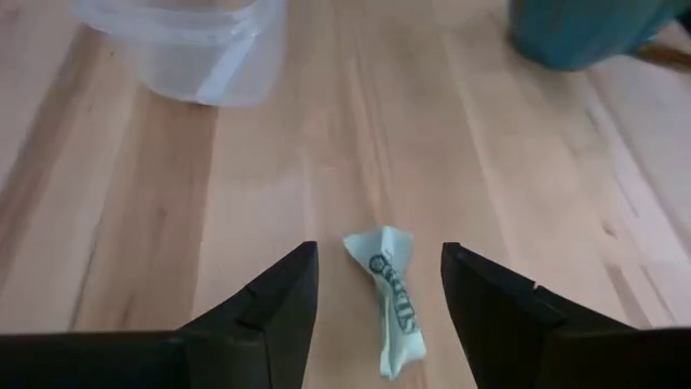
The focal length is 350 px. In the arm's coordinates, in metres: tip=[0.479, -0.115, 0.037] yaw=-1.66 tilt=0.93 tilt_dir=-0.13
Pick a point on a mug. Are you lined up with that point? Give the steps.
Mug: at (569, 32)
Spot straight below the gripper: (371, 293)
Gap right in the picture ≈ 0.107 m
Gap up in the picture ≈ 0.132 m
Picture right, in the arm's axes = (cos(yaw), sin(yaw)) = (cos(-1.66), sin(-1.66)) = (-0.089, -0.996)
Picture up, in the arm's axes = (-sin(yaw), cos(yaw)) = (0.996, -0.089)
Move = gap right × picture right + gap up × picture up = 0.107 × (-0.089, -0.996) + 0.132 × (0.996, -0.089) = (0.122, -0.118) m
Target = tip + move = (0.479, -0.115) + (0.122, -0.118) = (0.601, -0.233) m
Distance to move = √(0.122² + (-0.118)²) = 0.170 m
Lined up (within 0.02 m)? 0.170 ≥ 0.02, so no
